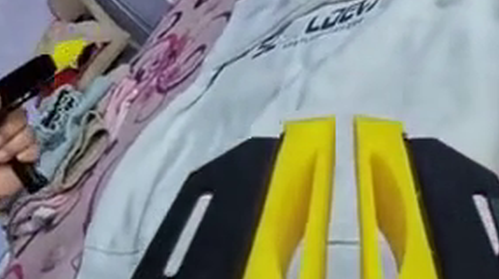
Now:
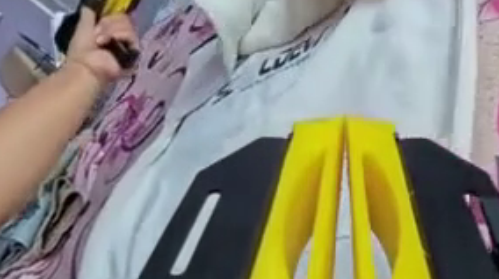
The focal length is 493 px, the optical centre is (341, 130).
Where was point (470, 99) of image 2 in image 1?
out of view
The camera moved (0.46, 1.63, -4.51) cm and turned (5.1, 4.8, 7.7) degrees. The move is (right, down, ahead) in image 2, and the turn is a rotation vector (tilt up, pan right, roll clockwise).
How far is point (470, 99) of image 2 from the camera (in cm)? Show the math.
Match in image 1: out of view, so can't triangulate
Estimated depth ≈ 32.0 cm
